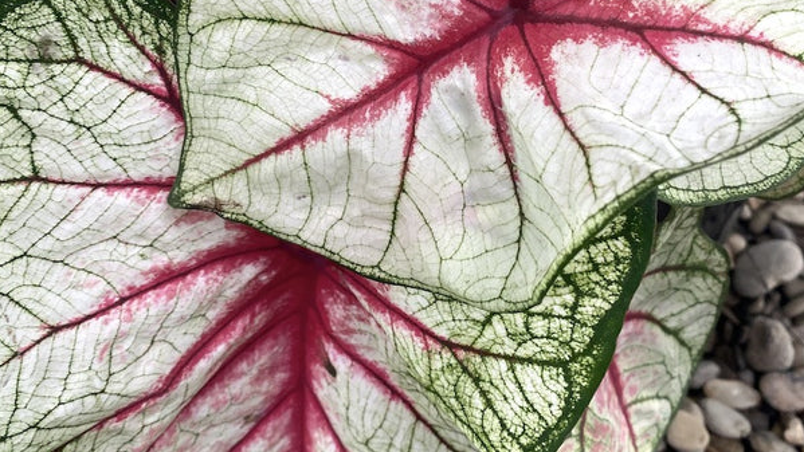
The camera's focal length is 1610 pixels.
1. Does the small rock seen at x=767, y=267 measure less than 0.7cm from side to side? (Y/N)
N
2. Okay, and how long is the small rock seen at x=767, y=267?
roughly 2.8cm
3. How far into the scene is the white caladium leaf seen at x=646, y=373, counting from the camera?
roughly 51.3cm
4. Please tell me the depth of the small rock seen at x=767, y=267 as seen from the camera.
roughly 60.3cm
